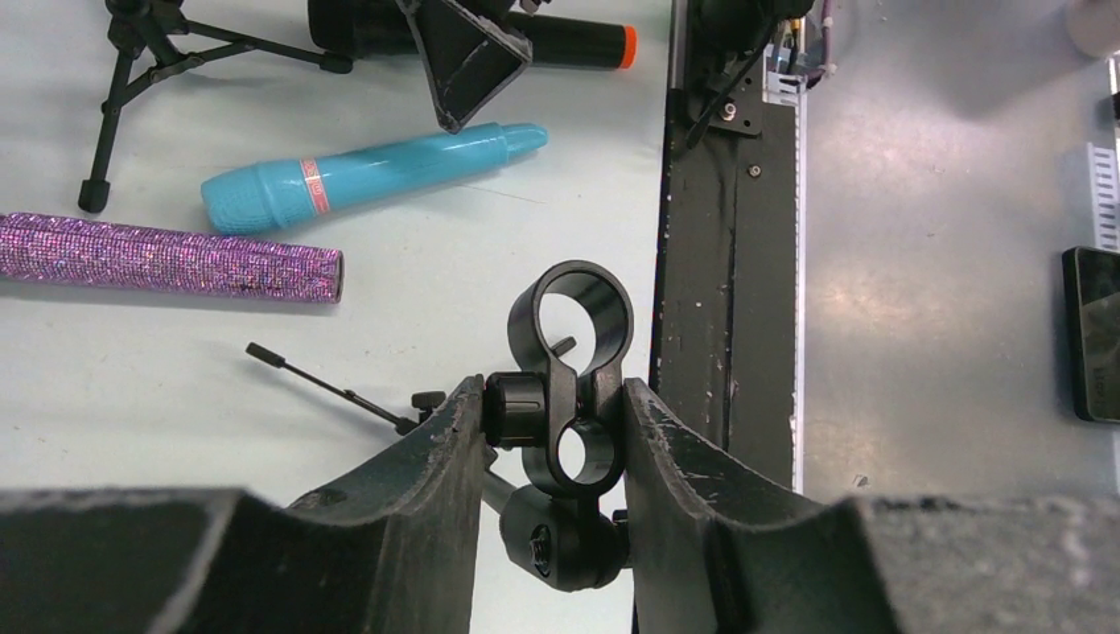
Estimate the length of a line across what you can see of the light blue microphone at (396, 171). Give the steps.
Actual size: about 23.2 cm
Endpoints: (208, 207), (544, 144)
Size in pixels = sqrt((544 - 208)^2 + (207 - 144)^2) = 342 px
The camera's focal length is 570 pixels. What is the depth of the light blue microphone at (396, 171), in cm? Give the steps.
Distance from the camera = focal length * actual size / size in pixels = 570 * 23.2 / 342 = 38.7 cm
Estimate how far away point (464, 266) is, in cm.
42.1
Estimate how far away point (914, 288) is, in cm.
51.1
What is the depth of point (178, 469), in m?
0.358
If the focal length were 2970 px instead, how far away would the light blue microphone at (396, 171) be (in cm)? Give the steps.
Distance from the camera = focal length * actual size / size in pixels = 2970 * 23.2 / 342 = 201.5 cm
